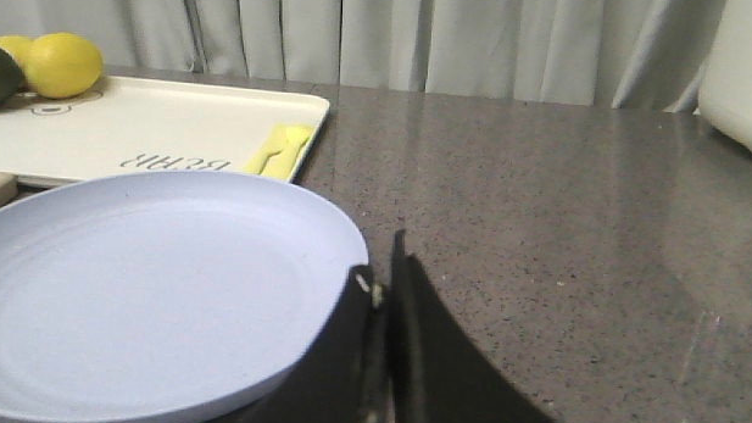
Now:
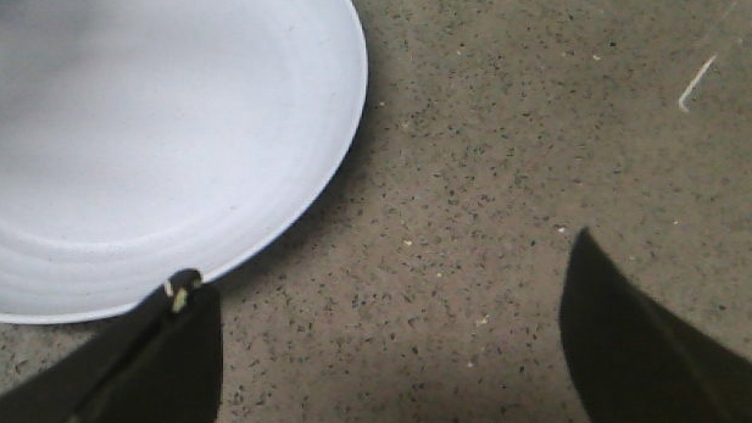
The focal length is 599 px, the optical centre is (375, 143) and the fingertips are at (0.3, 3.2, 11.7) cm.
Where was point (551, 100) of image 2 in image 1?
[526, 310]
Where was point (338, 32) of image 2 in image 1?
[345, 252]
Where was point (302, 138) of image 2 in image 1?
[311, 323]
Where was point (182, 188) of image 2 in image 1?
[203, 358]
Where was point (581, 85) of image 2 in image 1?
[551, 302]
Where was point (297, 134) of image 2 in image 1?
[307, 321]
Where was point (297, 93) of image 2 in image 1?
[308, 295]
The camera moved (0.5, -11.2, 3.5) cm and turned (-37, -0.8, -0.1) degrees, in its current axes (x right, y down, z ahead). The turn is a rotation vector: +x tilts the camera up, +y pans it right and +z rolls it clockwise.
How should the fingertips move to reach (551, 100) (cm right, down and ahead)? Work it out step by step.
Same point in image 1: (526, 310)
Lens distortion: small
With the camera's turn undone = (526, 310) rotated by (37, 0.8, 0.1) degrees = (541, -92)
Disparity in y = -92 - 100 = -192 px
Pixels from centre = -92 - 143 = -235 px
Depth = (focal length * move down - pixels from centre * move ahead) / disparity = (599 * (-11.2) - (-235) * 3.5) / (-192) = (-6708.8 - (-822.5)) / (-192) = -5886.3 / (-192) = 30.7 cm
Right of the camera = (x - centre x) * depth / focal length = (551 - 375) * 30.7 / 599 = 9.0 cm
Down from the camera = (y - centre y) * depth / focal length = (100 - 143) * 30.7 / 599 = -2.2 cm
Offset = (right, down, depth) - fingertips = (9.0, -2.2, 30.7) - (0.3, 3.2, 11.7) = (8.7, -5.4, 19.0) cm
Between the fingers? no
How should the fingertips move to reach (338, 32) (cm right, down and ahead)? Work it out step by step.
Same point in image 1: (345, 252)
Lens distortion: small
With the camera's turn undone = (345, 252) rotated by (37, 0.8, 0.1) degrees = (351, -158)
Disparity in y = -158 - 32 = -190 px
Pixels from centre = -158 - 143 = -301 px
Depth = (focal length * move down - pixels from centre * move ahead) / disparity = (599 * (-11.2) - (-301) * 3.5) / (-190) = (-6708.8 - (-1053.5)) / (-190) = -5655.3 / (-190) = 29.8 cm
Right of the camera = (x - centre x) * depth / focal length = (338 - 375) * 29.8 / 599 = -1.8 cm
Down from the camera = (y - centre y) * depth / focal length = (32 - 143) * 29.8 / 599 = -5.5 cm
Offset = (right, down, depth) - fingertips = (-1.8, -5.5, 29.8) - (0.3, 3.2, 11.7) = (-2.1, -8.7, 18.1) cm
Between the fingers? no
